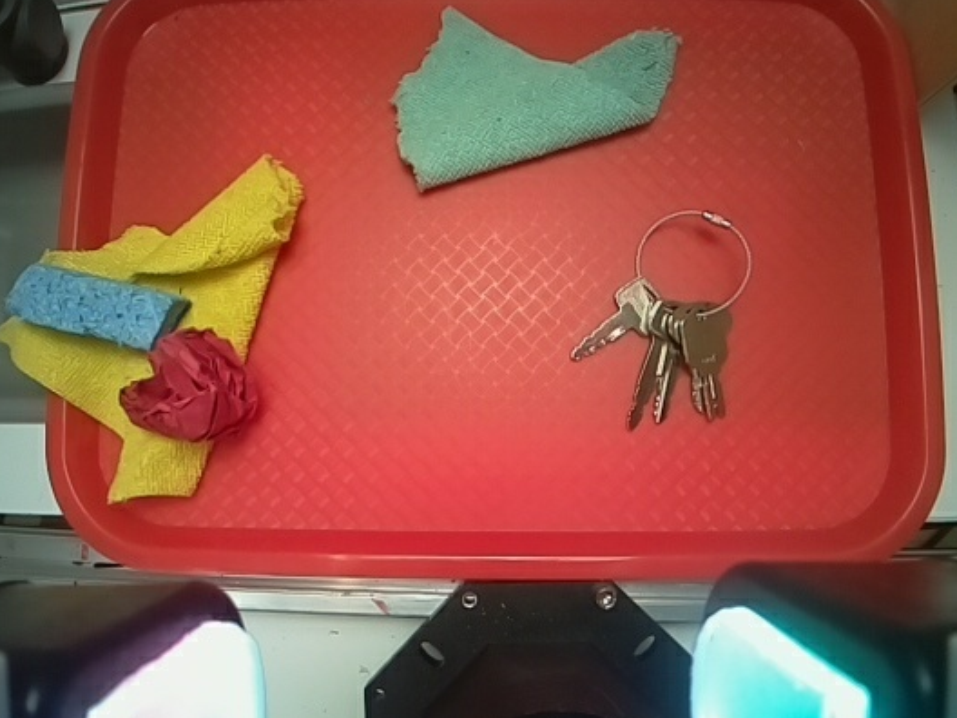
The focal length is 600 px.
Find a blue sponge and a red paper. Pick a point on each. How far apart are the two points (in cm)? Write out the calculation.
Blue sponge: at (95, 301), depth ≈ 25.4 cm
Red paper: at (193, 385), depth ≈ 23.8 cm
Offset across the image ≈ 6.4 cm
Depth offset = 25.4 - 23.8 = 1.6 cm
Straight-line distance = sqrt(offset across the image^2 + depth offset^2) = sqrt(6.4^2 + 1.6^2) = 6.6 cm
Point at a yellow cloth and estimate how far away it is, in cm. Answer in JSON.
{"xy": [227, 249], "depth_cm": 26.0}
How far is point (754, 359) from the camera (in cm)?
27.6
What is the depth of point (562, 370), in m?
0.278
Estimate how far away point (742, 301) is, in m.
0.278
